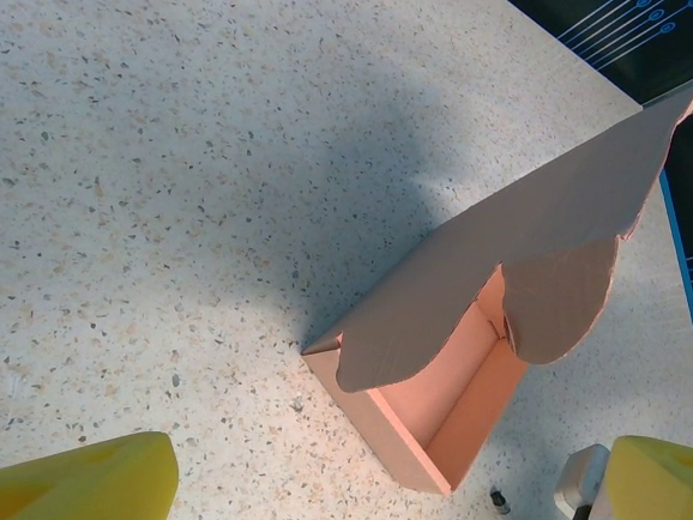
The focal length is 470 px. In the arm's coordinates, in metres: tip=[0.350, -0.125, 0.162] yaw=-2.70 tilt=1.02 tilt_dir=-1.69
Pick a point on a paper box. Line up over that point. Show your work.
Paper box: at (398, 356)
Spot straight below the gripper: (164, 451)
Offset right in the image ≈ 0.048 m
Offset up in the image ≈ 0.035 m
Image right, in the arm's axes = (cos(yaw), sin(yaw)) = (cos(-2.70), sin(-2.70)) = (-0.904, -0.427)
Image up, in the arm's axes = (-sin(yaw), cos(yaw)) = (0.427, -0.904)
Move = offset right · image right + offset up · image up = 0.048 · (-0.904, -0.427) + 0.035 · (0.427, -0.904) = (-0.028, -0.052) m
Target = tip + move = (0.350, -0.125) + (-0.028, -0.052) = (0.322, -0.177) m
Distance to move = √((-0.028)² + (-0.052)²) = 0.059 m
Lined up already (within 0.02 m)? 0.059 ≥ 0.02, so no
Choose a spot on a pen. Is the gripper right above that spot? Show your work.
Pen: at (499, 502)
Spot straight below the gripper: (164, 451)
Offset right in the image ≈ 0.226 m
Offset up in the image ≈ -0.033 m
Image right, in the arm's axes = (cos(yaw), sin(yaw)) = (cos(-2.70), sin(-2.70)) = (-0.904, -0.427)
Image up, in the arm's axes = (-sin(yaw), cos(yaw)) = (0.427, -0.904)
Move = offset right · image right + offset up · image up = 0.226 · (-0.904, -0.427) + (-0.033) · (0.427, -0.904) = (-0.218, -0.067) m
Target = tip + move = (0.350, -0.125) + (-0.218, -0.067) = (0.132, -0.192) m
Distance to move = √((-0.218)² + (-0.067)²) = 0.228 m
Lined up (within 0.02 m)? 0.228 ≥ 0.02, so no
